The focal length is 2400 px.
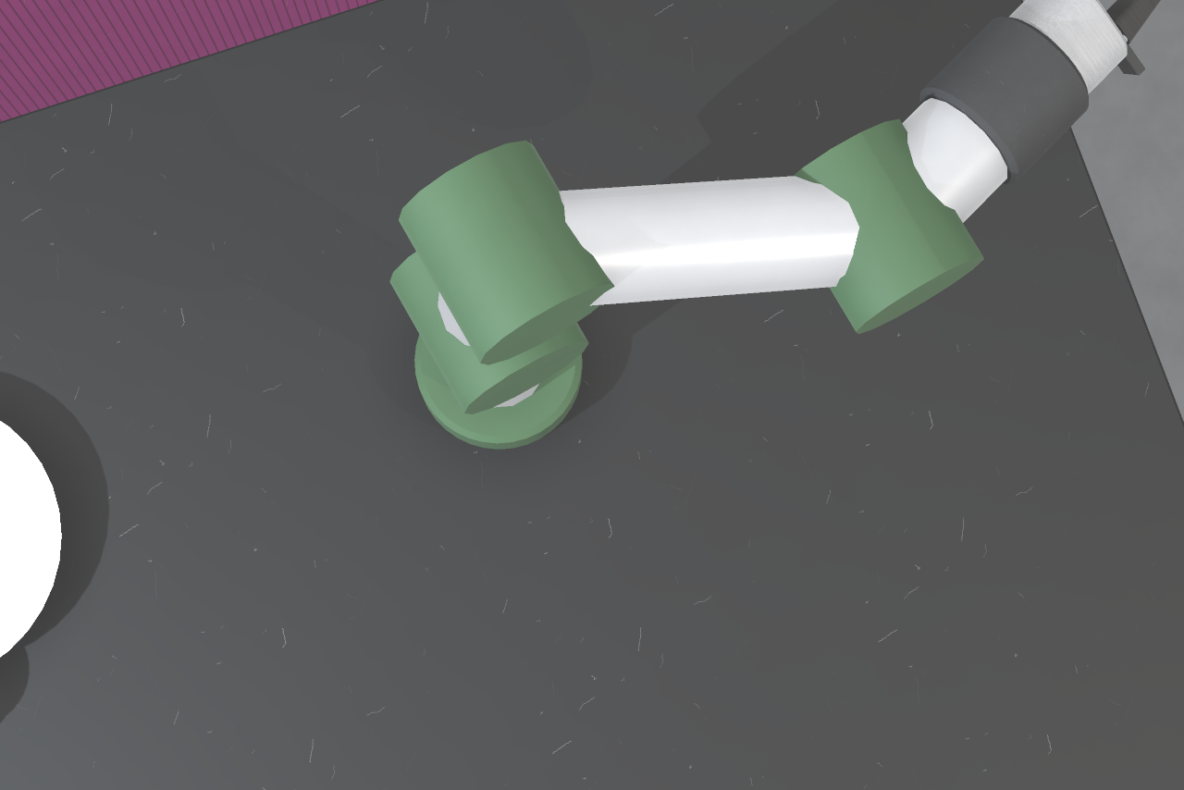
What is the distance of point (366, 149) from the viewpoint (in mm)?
1585

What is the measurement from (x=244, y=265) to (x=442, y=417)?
0.565 feet

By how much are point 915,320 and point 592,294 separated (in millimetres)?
387

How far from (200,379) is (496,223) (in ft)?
1.317

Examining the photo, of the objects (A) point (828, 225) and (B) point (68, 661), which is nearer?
(A) point (828, 225)

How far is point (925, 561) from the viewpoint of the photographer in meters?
1.543

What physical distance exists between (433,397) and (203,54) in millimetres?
811

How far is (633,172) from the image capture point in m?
1.583

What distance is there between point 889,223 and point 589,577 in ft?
1.214

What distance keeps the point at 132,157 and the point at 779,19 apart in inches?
17.23

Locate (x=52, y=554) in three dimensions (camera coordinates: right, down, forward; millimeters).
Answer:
(-339, 100, 1510)

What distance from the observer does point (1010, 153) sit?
1.302 metres

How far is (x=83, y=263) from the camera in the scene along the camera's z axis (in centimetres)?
157.2

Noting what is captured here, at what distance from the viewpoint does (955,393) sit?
1560mm

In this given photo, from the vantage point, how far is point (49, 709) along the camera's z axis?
60.03 inches

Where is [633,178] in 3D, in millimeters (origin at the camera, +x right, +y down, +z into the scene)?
(27, -142, 1583)

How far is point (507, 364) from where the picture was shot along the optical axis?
1332 mm

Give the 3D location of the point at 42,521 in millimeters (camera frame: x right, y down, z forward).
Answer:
(-348, 80, 1523)

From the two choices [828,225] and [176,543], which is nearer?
[828,225]

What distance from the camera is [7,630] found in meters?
1.510
